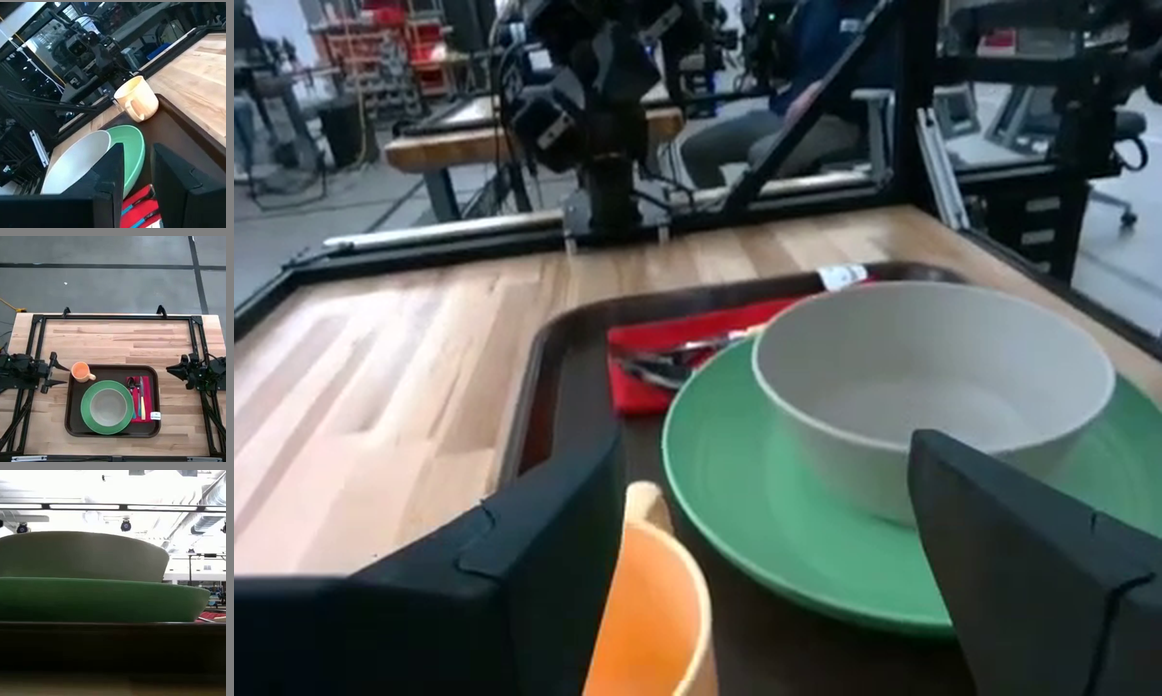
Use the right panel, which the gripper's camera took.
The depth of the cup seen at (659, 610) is 209 mm.
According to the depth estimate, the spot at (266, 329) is 623 mm from the camera.
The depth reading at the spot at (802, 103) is 710 mm.
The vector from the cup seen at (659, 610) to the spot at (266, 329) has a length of 591 mm.
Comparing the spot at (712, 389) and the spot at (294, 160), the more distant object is the spot at (294, 160).
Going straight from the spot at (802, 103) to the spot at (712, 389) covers 462 mm.
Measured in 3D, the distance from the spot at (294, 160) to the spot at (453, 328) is 4979 mm.
